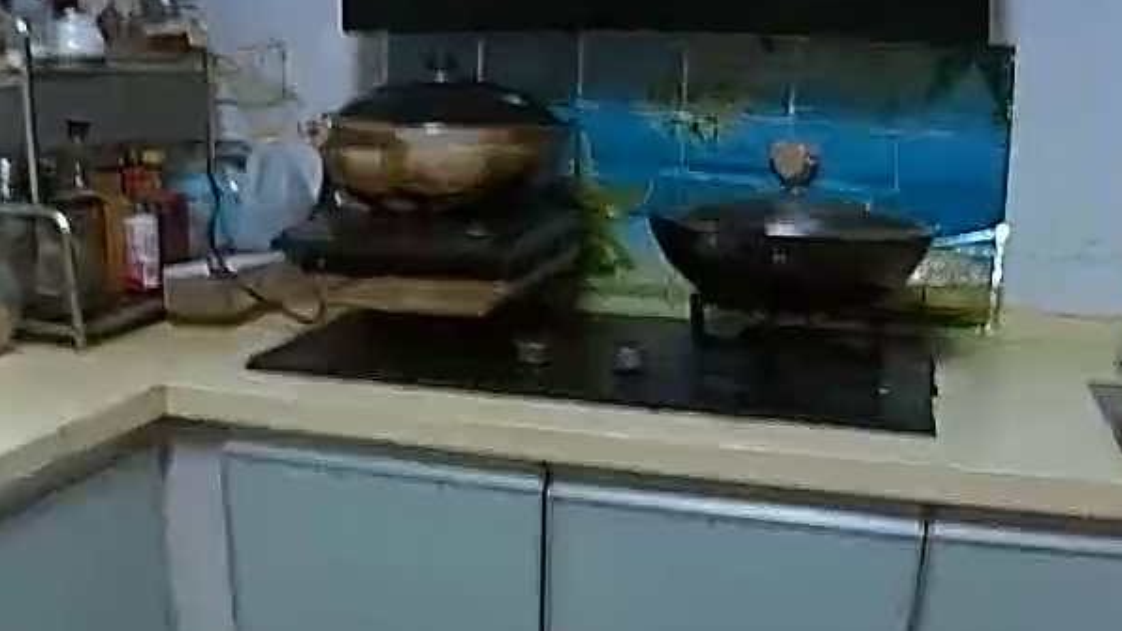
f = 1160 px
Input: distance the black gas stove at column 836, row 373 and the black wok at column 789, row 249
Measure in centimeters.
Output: 18.3 centimeters or so.
